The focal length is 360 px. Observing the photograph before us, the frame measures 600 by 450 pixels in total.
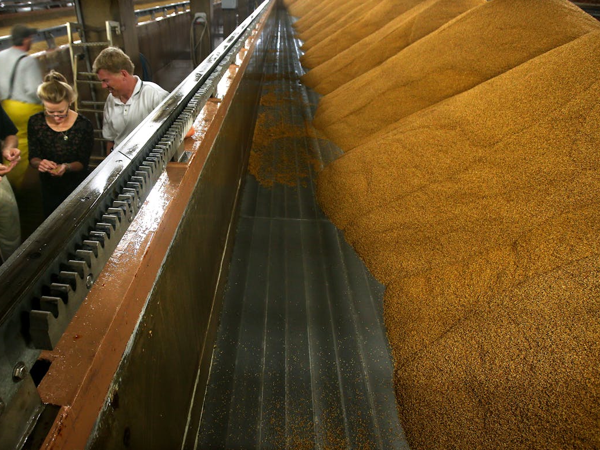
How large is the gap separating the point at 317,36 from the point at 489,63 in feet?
21.3

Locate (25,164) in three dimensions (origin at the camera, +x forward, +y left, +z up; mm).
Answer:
(2527, 2132, 471)

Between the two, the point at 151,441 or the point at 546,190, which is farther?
the point at 546,190

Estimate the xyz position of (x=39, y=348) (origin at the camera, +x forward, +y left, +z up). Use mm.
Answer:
(653, 508, -240)

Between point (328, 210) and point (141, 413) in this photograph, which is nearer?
point (141, 413)

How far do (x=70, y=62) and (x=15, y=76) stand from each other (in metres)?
2.05

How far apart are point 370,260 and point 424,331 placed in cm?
62

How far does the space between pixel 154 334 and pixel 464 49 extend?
431 cm

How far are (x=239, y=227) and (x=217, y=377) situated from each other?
46.9 inches

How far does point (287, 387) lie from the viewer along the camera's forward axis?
1737 mm

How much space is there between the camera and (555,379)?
1581 mm

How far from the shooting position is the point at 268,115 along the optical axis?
4807 millimetres

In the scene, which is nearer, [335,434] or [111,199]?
[111,199]

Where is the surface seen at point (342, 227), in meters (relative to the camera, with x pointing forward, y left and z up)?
(2.75, -0.30, -0.01)

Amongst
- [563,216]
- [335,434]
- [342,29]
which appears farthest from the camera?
[342,29]

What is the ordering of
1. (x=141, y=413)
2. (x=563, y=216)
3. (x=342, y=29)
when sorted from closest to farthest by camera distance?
(x=141, y=413)
(x=563, y=216)
(x=342, y=29)

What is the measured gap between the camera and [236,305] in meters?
2.08

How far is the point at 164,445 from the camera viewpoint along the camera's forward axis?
3.73 ft

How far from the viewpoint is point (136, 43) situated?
428 centimetres

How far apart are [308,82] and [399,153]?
3.57m

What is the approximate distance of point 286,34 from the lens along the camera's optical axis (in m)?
11.1

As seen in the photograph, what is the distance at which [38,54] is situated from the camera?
3.80 m

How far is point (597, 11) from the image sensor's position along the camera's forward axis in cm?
694
